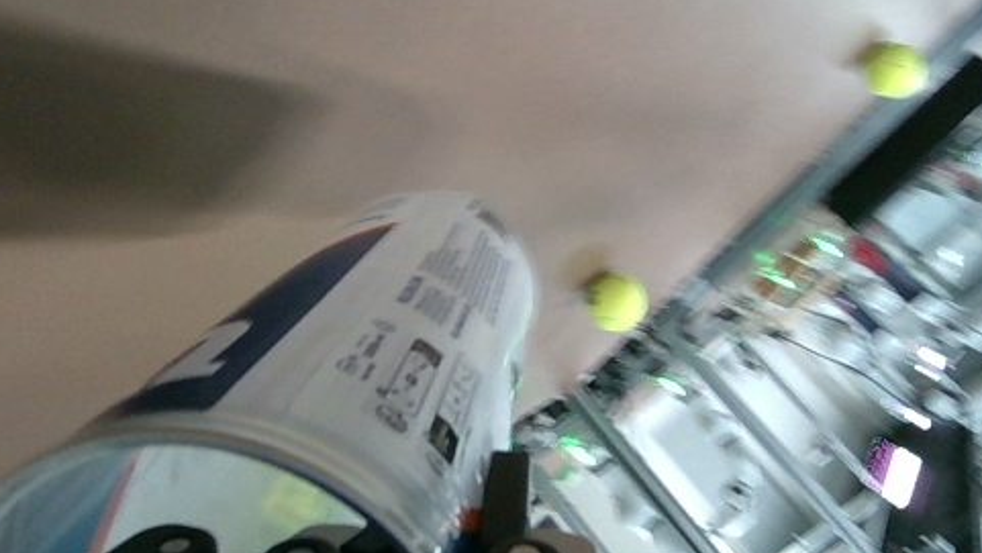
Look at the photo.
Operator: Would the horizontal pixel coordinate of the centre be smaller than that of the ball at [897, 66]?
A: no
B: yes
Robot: B
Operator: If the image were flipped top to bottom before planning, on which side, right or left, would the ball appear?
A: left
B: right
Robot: B
